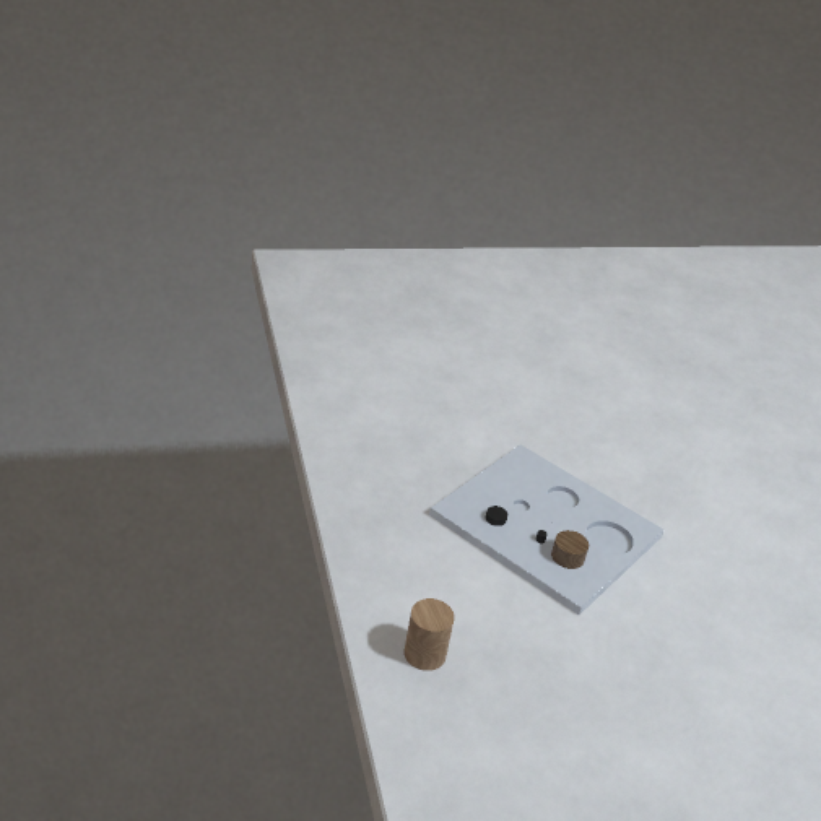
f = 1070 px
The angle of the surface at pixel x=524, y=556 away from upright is 89°.
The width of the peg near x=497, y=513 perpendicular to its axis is 18 millimetres.
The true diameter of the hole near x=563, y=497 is 28 millimetres.
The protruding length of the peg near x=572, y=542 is 16 millimetres.
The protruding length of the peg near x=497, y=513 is 7 millimetres.
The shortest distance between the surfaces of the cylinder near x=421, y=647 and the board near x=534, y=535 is 101 millimetres.
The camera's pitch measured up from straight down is 54°.
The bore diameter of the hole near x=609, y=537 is 40 millimetres.
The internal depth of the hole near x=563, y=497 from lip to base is 5 millimetres.
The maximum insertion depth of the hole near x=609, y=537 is 6 millimetres.
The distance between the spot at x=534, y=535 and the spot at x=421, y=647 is 171 millimetres.
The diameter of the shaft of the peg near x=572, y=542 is 27 millimetres.
